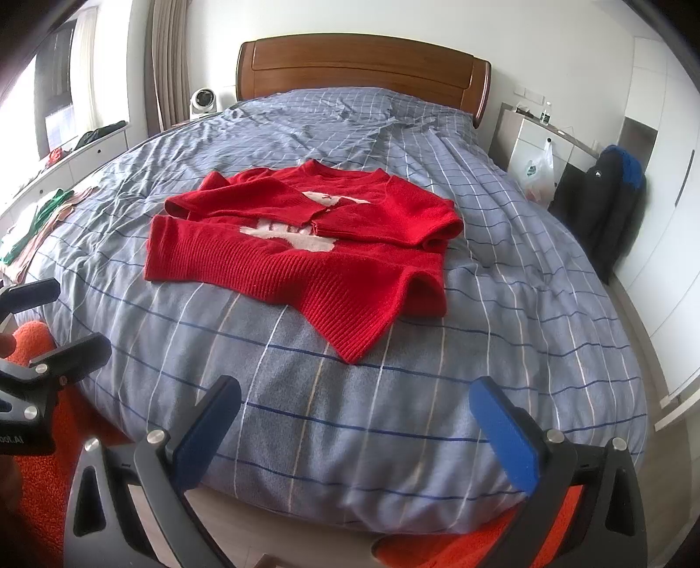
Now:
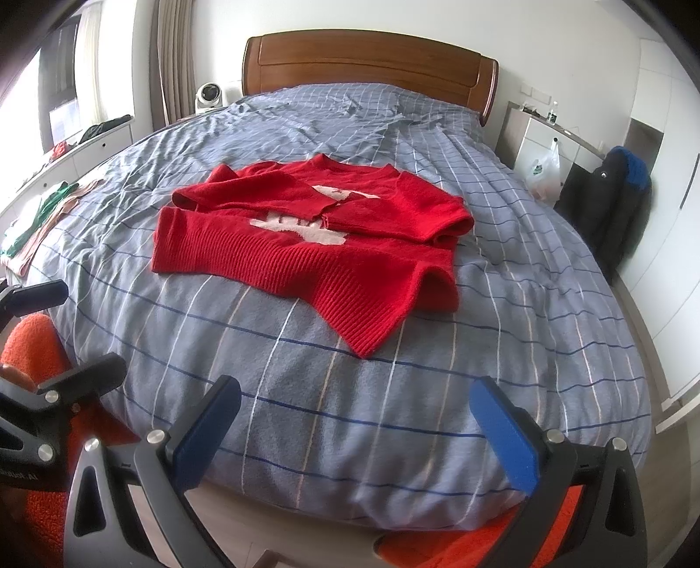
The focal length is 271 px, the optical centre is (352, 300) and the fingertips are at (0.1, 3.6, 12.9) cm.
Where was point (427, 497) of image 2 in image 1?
[418, 501]
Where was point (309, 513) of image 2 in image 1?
[302, 517]
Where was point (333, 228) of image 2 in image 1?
[322, 234]
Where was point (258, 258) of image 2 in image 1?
[247, 265]
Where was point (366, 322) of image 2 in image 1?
[353, 328]
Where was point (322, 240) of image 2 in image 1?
[311, 247]
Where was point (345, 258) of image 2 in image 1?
[333, 264]
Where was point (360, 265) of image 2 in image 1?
[348, 272]
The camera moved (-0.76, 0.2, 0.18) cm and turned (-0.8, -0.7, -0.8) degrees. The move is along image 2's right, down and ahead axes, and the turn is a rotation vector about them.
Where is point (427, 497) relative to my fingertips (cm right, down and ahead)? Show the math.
Same point in image 1: (418, 501)
Lens distortion: too large to triangulate
Depth by eye ≈ 16.6 cm
Right of the camera ≈ 5.9 cm
Down from the camera ≈ 15.5 cm
Offset = (right, down, depth) − fingertips = (5.9, 15.5, 16.6) − (0.1, 3.6, 12.9) = (5.8, 11.9, 3.7) cm
If I closed now, would that point be between the fingertips? no
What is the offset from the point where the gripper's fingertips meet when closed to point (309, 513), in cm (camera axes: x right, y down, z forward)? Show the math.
Same point in image 1: (302, 517)
Lens distortion: too large to triangulate
Depth by eye ≈ 17.2 cm
Right of the camera ≈ -3.6 cm
Down from the camera ≈ 17.7 cm
Offset = (right, down, depth) − fingertips = (-3.6, 17.7, 17.2) − (0.1, 3.6, 12.9) = (-3.7, 14.1, 4.3) cm
If I closed now, would that point be between the fingertips? no
